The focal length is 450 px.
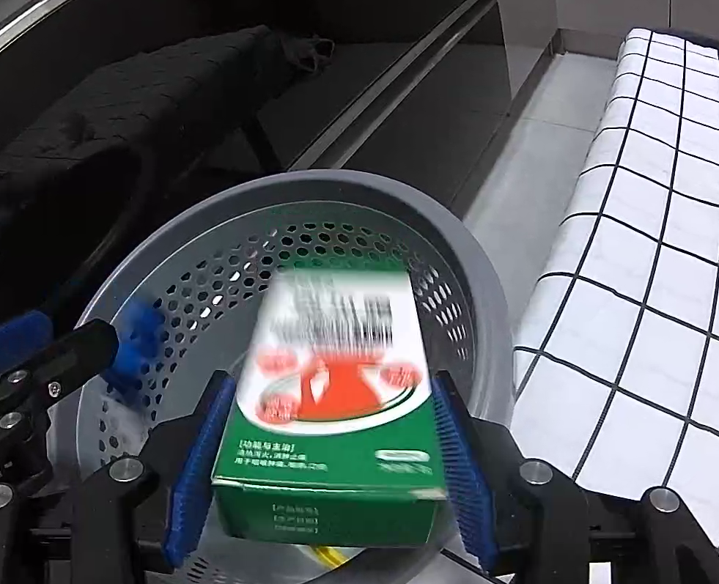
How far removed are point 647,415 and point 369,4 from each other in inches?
18.89

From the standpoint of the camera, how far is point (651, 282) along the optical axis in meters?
0.20

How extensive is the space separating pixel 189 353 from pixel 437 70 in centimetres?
52.0

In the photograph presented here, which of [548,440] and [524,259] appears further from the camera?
[524,259]

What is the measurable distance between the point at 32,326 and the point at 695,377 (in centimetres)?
29.5

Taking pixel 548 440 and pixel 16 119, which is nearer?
pixel 548 440

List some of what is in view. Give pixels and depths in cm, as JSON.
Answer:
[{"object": "round grey perforated plastic bin", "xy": [483, 280], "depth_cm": 19.5}]

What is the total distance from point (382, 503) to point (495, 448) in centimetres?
2.6

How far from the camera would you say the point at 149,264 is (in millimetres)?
291

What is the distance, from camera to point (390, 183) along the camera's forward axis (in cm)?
25.3

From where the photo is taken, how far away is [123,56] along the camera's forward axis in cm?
25.1

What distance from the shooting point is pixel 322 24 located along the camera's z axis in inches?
15.45

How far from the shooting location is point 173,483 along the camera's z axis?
7.2 cm

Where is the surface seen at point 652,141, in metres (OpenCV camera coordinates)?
(0.203, -0.101, 0.249)

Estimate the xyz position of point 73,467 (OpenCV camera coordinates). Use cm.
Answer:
(-16.0, 10.1, 20.4)

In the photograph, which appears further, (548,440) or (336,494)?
(548,440)

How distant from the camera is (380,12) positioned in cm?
45.7

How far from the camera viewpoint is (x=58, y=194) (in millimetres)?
249
